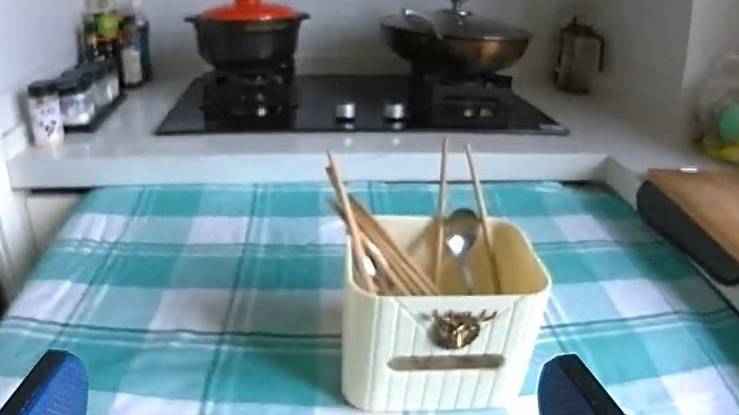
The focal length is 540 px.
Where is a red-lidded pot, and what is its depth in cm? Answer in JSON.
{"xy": [248, 29], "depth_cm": 97.1}
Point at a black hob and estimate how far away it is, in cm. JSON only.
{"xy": [272, 100], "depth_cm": 104.1}
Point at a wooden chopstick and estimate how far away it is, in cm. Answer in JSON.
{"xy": [481, 206], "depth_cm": 49.1}
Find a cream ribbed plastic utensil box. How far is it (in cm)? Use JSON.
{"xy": [393, 360], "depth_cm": 41.1}
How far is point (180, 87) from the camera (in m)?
1.203
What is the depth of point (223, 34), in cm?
98.0
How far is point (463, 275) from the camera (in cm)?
48.2
